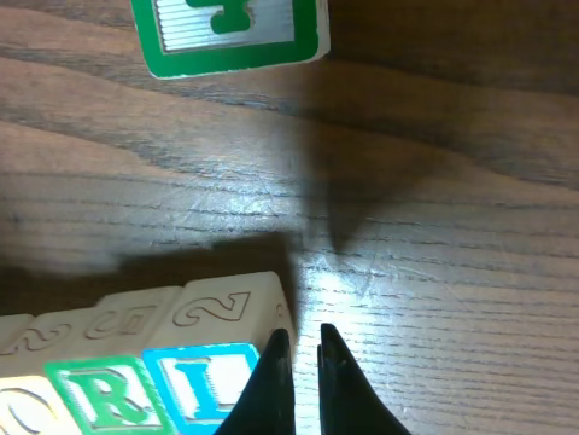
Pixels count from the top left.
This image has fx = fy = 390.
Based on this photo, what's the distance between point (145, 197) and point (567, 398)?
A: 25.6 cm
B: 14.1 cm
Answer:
B
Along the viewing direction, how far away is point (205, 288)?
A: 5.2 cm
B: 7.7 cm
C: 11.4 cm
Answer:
C
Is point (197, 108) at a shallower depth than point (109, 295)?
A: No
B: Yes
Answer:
B
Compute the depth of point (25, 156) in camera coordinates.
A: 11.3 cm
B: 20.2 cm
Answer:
A
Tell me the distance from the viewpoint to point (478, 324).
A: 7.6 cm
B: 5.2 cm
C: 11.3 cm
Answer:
C
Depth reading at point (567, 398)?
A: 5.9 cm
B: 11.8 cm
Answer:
B
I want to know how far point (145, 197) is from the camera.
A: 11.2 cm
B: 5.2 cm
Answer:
A
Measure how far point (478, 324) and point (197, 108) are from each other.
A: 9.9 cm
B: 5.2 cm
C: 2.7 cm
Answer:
A
